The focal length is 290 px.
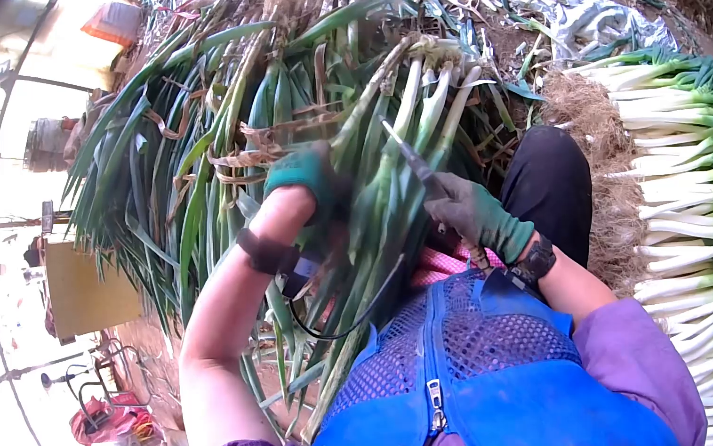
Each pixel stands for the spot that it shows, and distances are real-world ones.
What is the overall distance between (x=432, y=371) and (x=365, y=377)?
71mm

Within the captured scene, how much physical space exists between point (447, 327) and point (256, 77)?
0.525 metres

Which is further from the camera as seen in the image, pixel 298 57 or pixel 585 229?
pixel 298 57

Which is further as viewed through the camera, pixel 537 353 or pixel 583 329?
pixel 583 329

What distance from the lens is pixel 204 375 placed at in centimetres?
23.7

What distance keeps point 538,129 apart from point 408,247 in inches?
11.66

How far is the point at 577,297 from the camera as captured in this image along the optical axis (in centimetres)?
27.5

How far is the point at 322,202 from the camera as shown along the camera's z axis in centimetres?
47.2

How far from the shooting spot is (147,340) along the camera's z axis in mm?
1692

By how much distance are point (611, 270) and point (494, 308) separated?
1.891 feet

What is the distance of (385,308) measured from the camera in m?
0.428

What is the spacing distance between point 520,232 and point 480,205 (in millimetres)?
62

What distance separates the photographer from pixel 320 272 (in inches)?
17.37

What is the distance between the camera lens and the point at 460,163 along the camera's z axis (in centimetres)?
60.1

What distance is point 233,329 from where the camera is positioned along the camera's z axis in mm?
276

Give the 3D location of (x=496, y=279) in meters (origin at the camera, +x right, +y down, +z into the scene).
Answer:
(0.154, 0.060, 0.288)

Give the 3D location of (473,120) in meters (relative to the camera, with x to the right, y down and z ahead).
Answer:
(0.346, -0.315, 0.784)

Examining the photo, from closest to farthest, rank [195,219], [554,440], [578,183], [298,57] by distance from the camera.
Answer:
[554,440]
[578,183]
[195,219]
[298,57]

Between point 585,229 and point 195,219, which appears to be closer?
point 585,229

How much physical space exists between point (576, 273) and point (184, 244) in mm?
630

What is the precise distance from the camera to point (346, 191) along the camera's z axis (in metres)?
0.486

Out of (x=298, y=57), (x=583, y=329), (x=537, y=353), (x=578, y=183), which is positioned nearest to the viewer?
(x=537, y=353)

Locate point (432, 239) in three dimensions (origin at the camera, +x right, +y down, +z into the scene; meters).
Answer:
(0.140, 0.029, 0.526)
